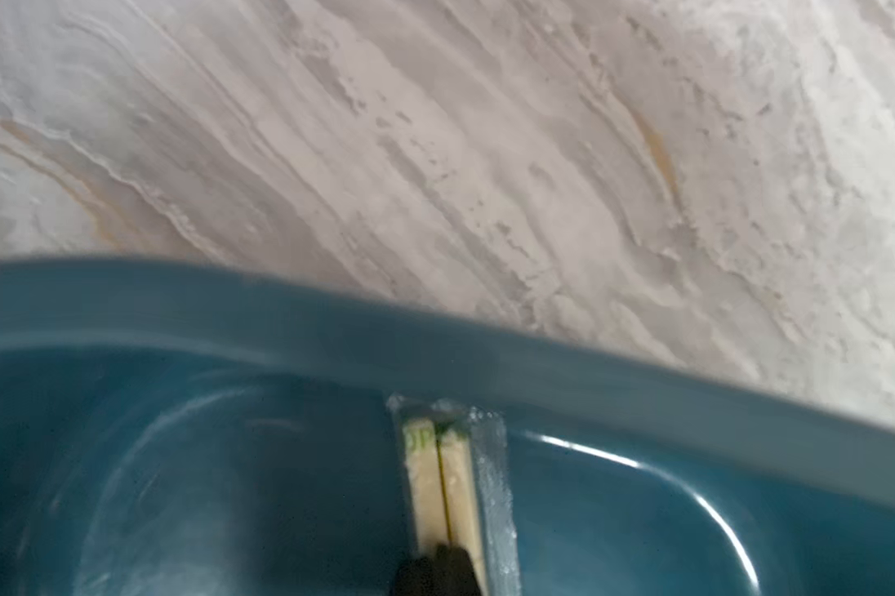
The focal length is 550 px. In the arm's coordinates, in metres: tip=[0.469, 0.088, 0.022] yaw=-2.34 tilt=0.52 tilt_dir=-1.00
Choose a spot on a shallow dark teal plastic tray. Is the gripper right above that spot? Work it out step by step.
Shallow dark teal plastic tray: at (80, 553)
Going straight down, the gripper lands at: (429, 555)
Error right in the picture ≈ -0.062 m
Error up in the picture ≈ 0.004 m
Picture right, in the arm's axes = (cos(yaw), sin(yaw)) = (cos(-2.34), sin(-2.34)) = (-0.696, -0.718)
Picture up, in the arm's axes = (-sin(yaw), cos(yaw)) = (0.718, -0.696)
Move = error right × picture right + error up × picture up = -0.062 × (-0.696, -0.718) + 0.004 × (0.718, -0.696) = (0.046, 0.042) m
Target = tip + move = (0.469, 0.088) + (0.046, 0.042) = (0.515, 0.130) m
Length of the move = √(0.046² + 0.042²) = 0.062 m
Lined up (within 0.02 m)? 0.062 ≥ 0.02, so no
